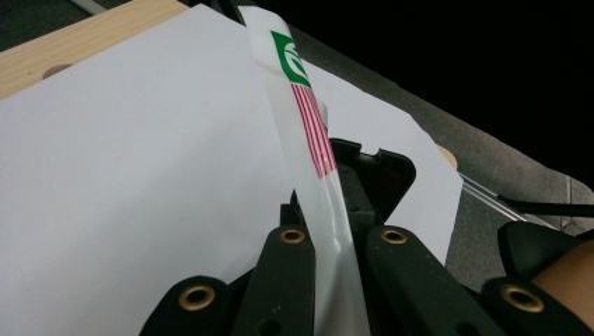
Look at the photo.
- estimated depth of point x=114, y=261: 0.27 metres.
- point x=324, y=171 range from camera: 0.09 metres.
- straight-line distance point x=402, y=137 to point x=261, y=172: 0.21 metres.
